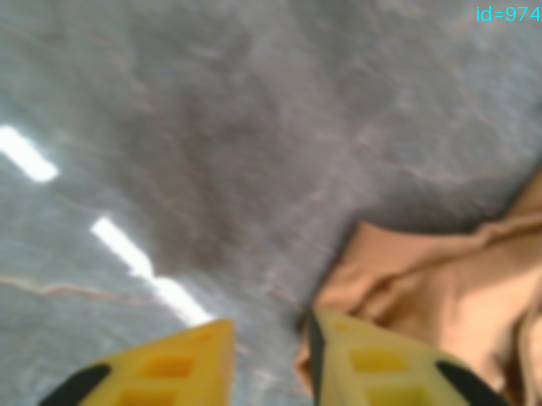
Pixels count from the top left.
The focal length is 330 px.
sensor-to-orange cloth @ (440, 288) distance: 11.9 cm
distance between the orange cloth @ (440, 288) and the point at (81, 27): 13.4 cm
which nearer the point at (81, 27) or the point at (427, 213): the point at (81, 27)
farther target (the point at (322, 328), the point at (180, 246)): the point at (180, 246)
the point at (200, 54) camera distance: 8.3 cm
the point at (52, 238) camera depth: 9.3 cm
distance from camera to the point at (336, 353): 6.5 cm
